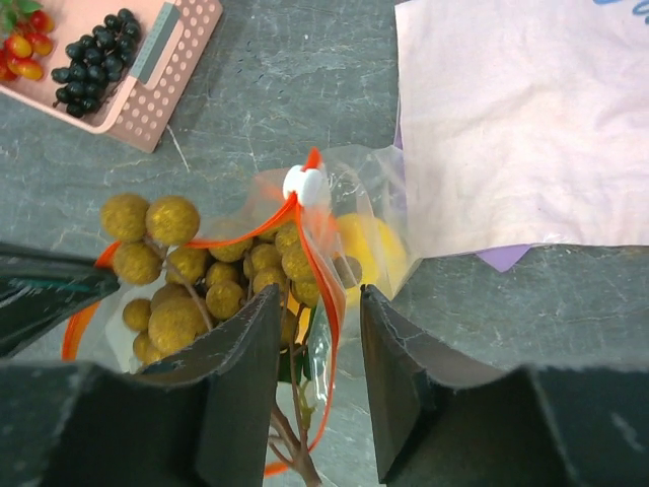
Question: Check: point x=225, y=463 nearer than 40 mm to camera? Write 1 for yes and 0 for no.
Answer: 0

Question: Kindly provide the distance between point x=558, y=89 and point x=520, y=231. I need it in millimeters. A rough figure will do. Use a full sentence.
Answer: Point x=558, y=89 and point x=520, y=231 sit about 129 mm from each other.

Question: Point x=427, y=309 is how far from the camera, in millimeters? A rough figure will do. Use a full sentence.
Answer: The estimated depth of point x=427, y=309 from the camera is 365 mm.

Question: How far away does point x=558, y=89 sit from the point where this was shot, in millimeters? A rough figure will do. Use a full sentence.
Answer: Point x=558, y=89 has a depth from the camera of 344 mm.

